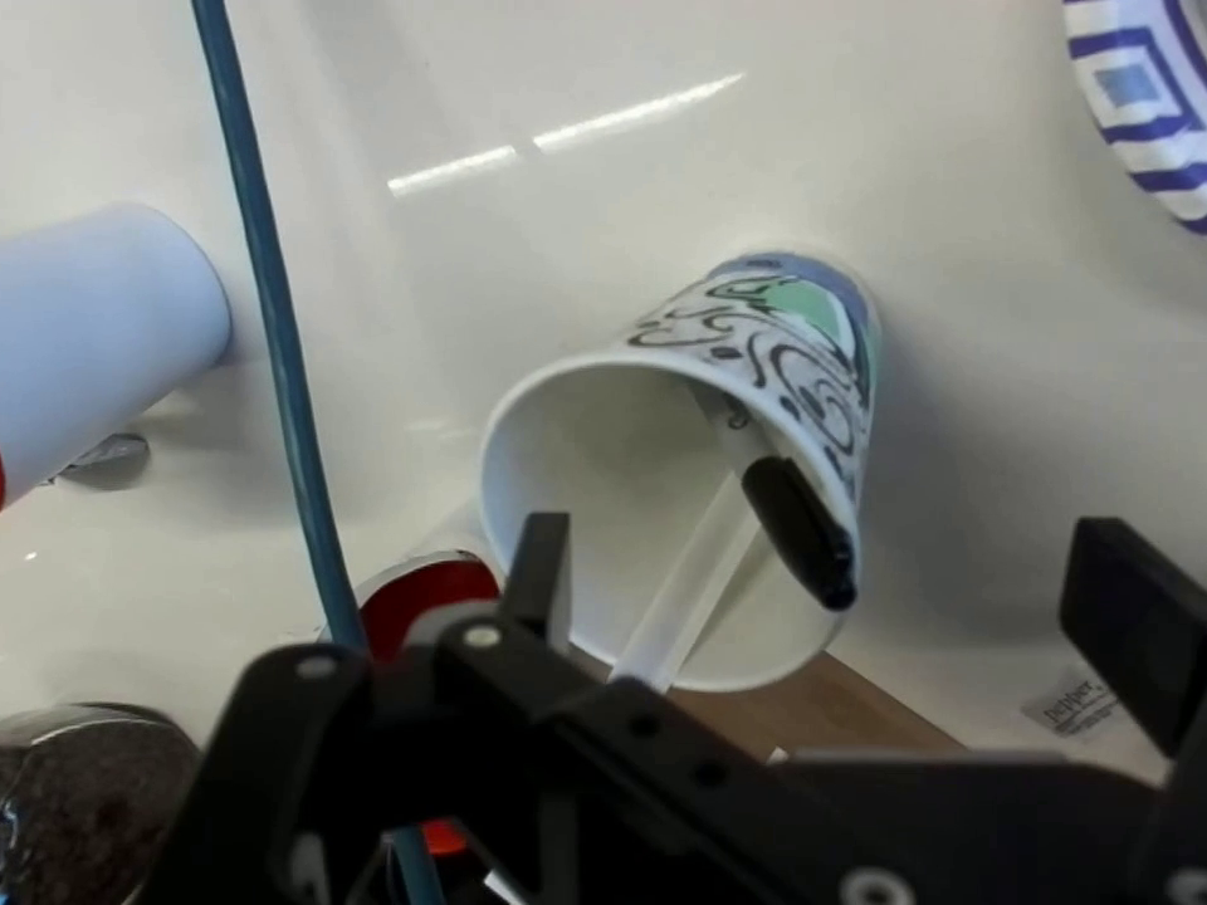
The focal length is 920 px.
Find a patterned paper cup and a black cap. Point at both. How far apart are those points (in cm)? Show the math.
Patterned paper cup: at (766, 341), depth ≈ 20.1 cm
Black cap: at (799, 534), depth ≈ 18.1 cm
Offset across the image ≈ 4.1 cm
Depth offset = 20.1 - 18.1 = 2.0 cm
Distance = √(offset across the image² + depth offset²) = √(4.1² + 2.0²) = 4.6 cm
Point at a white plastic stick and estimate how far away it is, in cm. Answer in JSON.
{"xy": [684, 590], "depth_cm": 21.4}
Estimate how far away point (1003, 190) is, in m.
0.246
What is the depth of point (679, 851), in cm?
7.8
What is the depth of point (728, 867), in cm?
7.2
